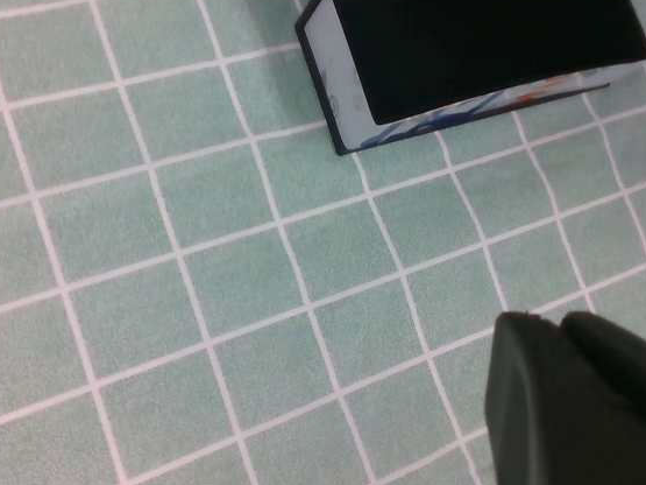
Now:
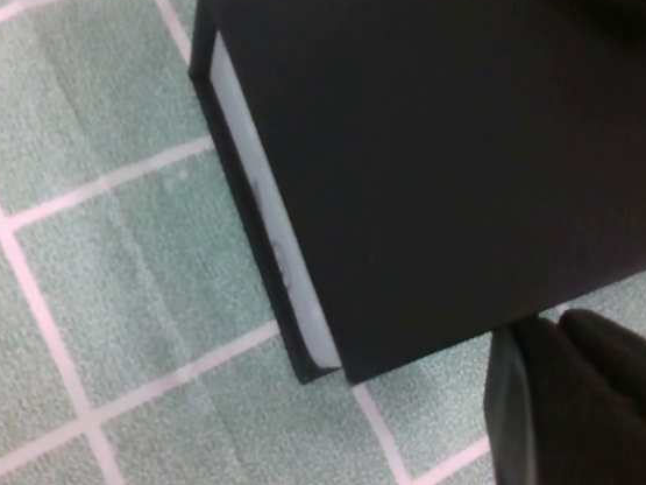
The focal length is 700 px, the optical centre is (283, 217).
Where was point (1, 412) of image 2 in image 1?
[213, 140]
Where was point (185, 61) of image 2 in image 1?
[298, 10]
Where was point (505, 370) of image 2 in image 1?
on the gripper
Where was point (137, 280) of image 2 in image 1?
[270, 100]
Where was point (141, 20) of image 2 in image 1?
out of view
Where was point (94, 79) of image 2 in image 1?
[259, 11]
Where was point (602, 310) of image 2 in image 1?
[467, 155]
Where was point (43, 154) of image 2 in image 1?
[235, 39]
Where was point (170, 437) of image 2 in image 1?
[278, 165]
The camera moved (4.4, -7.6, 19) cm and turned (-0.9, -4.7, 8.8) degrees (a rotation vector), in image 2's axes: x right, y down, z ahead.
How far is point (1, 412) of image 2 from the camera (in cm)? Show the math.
Match in image 1: (213, 140)
Lens distortion: small
Corrected for the turn = (213, 140) rotated by (0.9, 4.7, -8.8) degrees = (259, 137)
Disparity in y = 137 − 412 = -275 px
Pixels from centre = 137 − 217 = -80 px
Depth = (focal length × move down − pixels from centre × move ahead) ÷ disparity = (700 × (-7.6) − (-80) × 19) ÷ (-275) = (-5320 − (-1520)) ÷ (-275) = -3800 ÷ (-275) = 13.8 cm
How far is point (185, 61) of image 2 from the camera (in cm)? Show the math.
Match in image 1: (298, 10)
Lens distortion: small
Corrected for the turn = (298, 10) rotated by (0.9, 4.7, -8.8) degrees = (323, -7)
Disparity in x = 323 − 185 = 138 px
Pixels from centre = 323 − 283 = 40 px
Depth = (focal length × move right − pixels from centre × move ahead) ÷ disparity = (700 × 4.4 − 40 × 19) ÷ 138 = (3080 − 760) ÷ 138 = 2320 ÷ 138 = 16.8 cm
